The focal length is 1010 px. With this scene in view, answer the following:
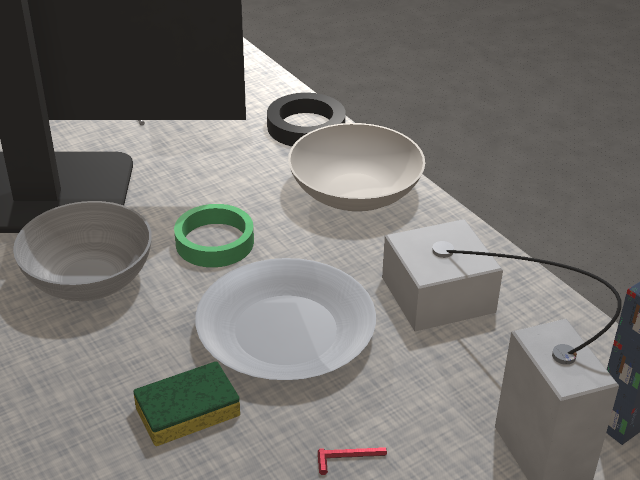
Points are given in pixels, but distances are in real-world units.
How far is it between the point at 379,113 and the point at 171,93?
1.57m

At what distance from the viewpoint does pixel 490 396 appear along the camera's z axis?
1.03 m

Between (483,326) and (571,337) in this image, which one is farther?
(483,326)

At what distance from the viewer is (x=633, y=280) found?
7.222ft

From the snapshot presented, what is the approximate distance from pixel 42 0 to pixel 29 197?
25.9cm

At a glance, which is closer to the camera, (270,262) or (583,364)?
(583,364)

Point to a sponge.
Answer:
(186, 403)

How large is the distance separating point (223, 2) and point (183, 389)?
440 mm

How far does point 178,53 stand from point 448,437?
537 mm

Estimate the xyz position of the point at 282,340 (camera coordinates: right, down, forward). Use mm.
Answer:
(-40, 108, 1089)

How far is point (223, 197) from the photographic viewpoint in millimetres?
1302

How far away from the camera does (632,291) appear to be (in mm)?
895

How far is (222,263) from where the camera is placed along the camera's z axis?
1.19 metres

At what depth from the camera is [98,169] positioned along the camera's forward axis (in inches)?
52.41

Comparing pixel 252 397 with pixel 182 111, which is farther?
pixel 182 111

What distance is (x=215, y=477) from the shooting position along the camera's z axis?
0.95 metres

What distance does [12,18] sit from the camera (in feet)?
3.68

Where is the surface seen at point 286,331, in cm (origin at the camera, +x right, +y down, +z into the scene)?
(-3.6, 9.9, 110.0)
